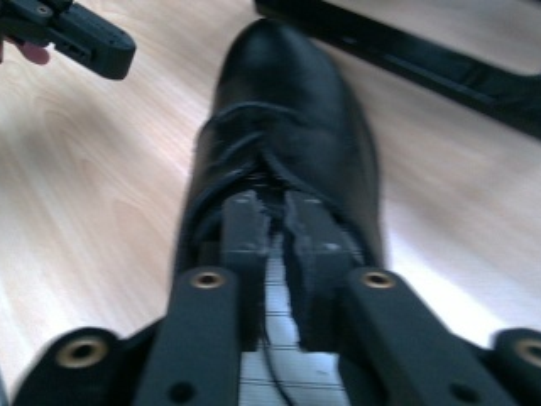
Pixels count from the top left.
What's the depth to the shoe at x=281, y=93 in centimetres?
19.1cm
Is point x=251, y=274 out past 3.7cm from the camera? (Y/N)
Y
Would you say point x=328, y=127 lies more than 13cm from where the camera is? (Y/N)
Y
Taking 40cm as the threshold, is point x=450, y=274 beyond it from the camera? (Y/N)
N
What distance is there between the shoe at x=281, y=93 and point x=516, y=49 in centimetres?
17.8cm
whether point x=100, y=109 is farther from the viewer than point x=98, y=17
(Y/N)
Y
